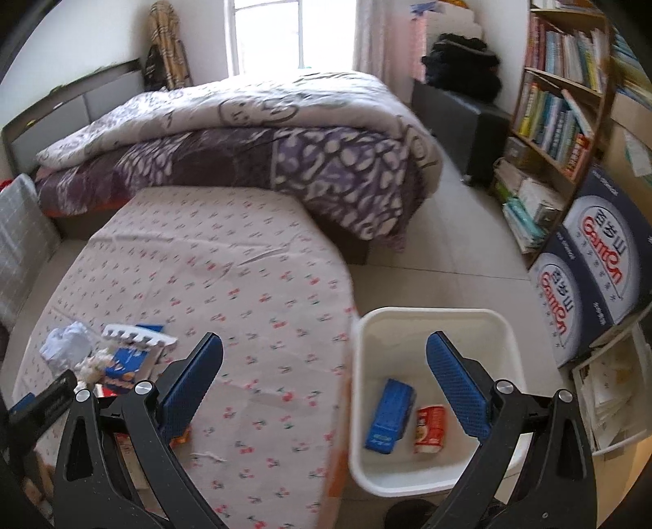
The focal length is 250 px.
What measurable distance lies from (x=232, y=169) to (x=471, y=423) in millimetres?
556

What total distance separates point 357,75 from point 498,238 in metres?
1.19

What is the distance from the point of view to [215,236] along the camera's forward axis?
15.16 inches

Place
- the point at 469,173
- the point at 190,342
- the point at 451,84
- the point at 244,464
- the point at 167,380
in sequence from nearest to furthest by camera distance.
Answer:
the point at 167,380, the point at 244,464, the point at 190,342, the point at 469,173, the point at 451,84

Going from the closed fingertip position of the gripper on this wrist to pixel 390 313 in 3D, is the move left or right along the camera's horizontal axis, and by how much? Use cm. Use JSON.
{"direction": "right", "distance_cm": 7.9}

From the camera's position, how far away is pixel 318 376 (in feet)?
0.81

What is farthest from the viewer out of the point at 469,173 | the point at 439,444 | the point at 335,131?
the point at 469,173

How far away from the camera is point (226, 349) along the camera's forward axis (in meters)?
0.27

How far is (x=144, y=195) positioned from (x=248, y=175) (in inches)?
11.67

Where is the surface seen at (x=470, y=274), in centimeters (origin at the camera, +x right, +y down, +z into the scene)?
(44.5, 2.5, 68.4)

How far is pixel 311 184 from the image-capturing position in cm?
48.5

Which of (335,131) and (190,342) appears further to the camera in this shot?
(335,131)

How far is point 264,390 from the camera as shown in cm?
23.6

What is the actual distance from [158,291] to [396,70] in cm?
246.7

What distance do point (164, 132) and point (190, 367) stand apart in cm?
74.2

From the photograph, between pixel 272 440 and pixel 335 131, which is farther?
pixel 335 131

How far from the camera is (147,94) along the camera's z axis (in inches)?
49.23

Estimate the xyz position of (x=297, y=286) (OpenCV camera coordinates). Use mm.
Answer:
(-37, 26, 325)

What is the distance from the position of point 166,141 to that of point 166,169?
4.42 inches

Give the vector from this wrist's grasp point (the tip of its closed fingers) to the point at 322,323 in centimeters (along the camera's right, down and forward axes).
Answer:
(-0.6, 3.0, 16.0)

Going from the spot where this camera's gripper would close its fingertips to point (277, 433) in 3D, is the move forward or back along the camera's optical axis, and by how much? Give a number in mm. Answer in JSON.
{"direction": "forward", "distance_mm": 76}

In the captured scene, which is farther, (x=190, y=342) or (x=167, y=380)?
(x=190, y=342)

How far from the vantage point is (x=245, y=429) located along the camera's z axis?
0.21 metres

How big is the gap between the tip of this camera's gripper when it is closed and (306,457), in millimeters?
159

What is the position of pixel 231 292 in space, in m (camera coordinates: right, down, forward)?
(-0.126, 0.035, 0.319)

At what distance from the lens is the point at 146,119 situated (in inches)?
20.97

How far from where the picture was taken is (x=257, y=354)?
0.863ft
